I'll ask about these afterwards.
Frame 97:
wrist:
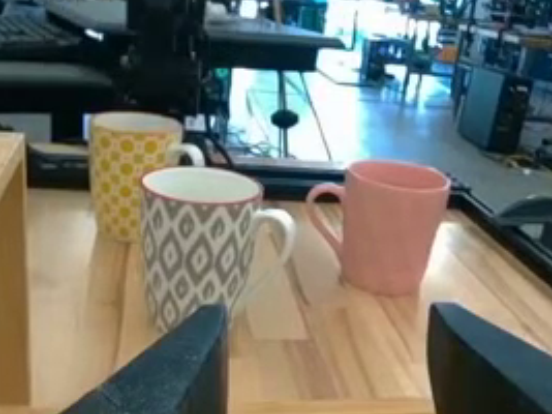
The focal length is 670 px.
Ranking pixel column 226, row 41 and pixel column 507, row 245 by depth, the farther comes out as pixel column 226, row 41.
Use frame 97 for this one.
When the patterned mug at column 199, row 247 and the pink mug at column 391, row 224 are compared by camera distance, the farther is the pink mug.
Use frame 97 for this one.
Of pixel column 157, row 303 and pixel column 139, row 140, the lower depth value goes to pixel column 157, row 303.
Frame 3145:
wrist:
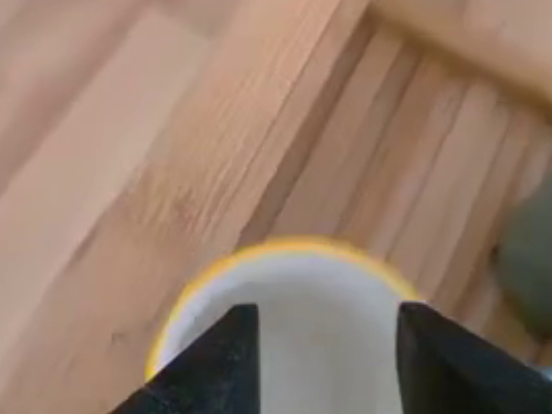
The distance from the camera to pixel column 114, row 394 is 27.9 centimeters.
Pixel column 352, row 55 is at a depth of 32.5 centimeters.
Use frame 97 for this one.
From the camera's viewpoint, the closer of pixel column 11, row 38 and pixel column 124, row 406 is pixel column 124, row 406.
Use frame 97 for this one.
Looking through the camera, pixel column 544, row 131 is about 500.7 centimeters away.
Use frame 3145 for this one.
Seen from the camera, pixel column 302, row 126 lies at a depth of 30.1 centimeters.
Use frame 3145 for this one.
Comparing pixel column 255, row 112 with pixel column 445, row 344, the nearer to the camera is pixel column 445, row 344.
